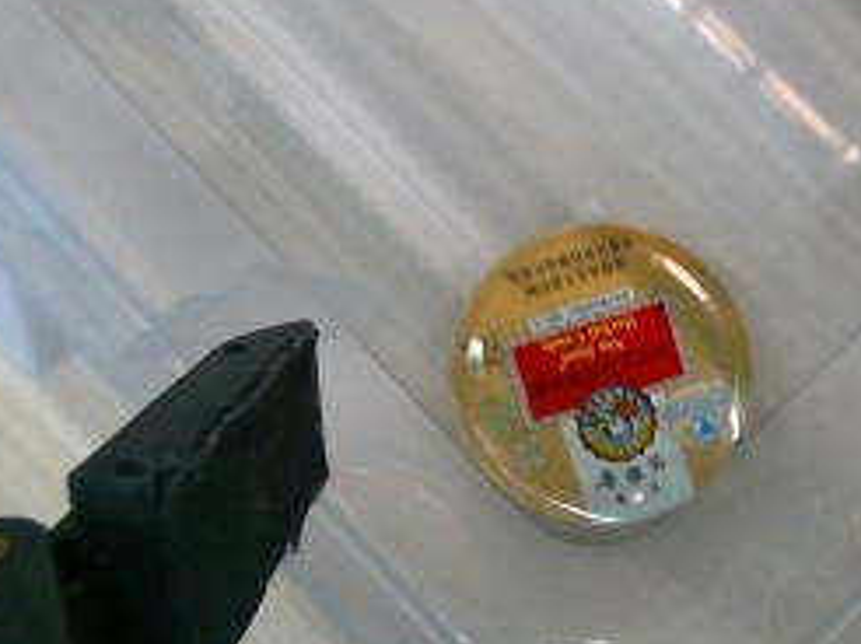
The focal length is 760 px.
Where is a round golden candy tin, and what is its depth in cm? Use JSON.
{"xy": [603, 348], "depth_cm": 17.2}
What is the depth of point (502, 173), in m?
0.20
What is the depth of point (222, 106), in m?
0.20
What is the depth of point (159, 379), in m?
0.20
